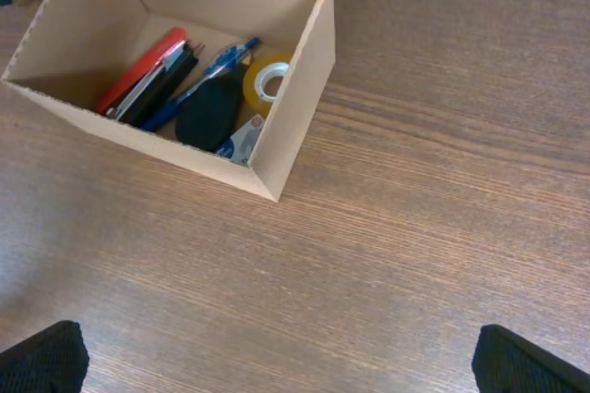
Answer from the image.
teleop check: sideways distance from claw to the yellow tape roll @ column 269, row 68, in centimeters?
1.2 cm left
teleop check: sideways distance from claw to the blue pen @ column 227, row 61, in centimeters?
4.9 cm left
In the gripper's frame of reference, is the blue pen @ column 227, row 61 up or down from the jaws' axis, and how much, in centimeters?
2.8 cm up
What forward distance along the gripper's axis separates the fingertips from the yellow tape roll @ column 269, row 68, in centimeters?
28.0 cm
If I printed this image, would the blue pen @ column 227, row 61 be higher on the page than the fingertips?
yes
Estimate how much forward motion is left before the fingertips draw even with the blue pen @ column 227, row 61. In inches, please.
11.7 in
